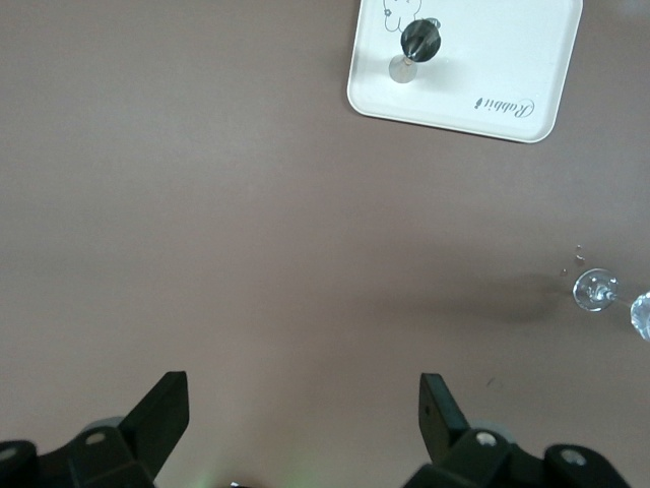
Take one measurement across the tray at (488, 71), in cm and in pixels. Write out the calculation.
Actual size ~ 31.0 cm
Opposite edges: (355, 38), (565, 73)
Size in pixels = sqrt((565 - 355)**2 + (73 - 38)**2) = 213 px
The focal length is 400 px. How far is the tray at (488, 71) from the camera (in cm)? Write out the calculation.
Depth = focal length * actual size / size in pixels = 400 * 31.0 / 213 = 58.2 cm
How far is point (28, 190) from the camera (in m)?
0.591
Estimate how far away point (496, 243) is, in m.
0.609
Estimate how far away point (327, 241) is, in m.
0.608
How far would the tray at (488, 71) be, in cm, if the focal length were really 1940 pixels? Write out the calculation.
Depth = focal length * actual size / size in pixels = 1940 * 31.0 / 213 = 282.3 cm
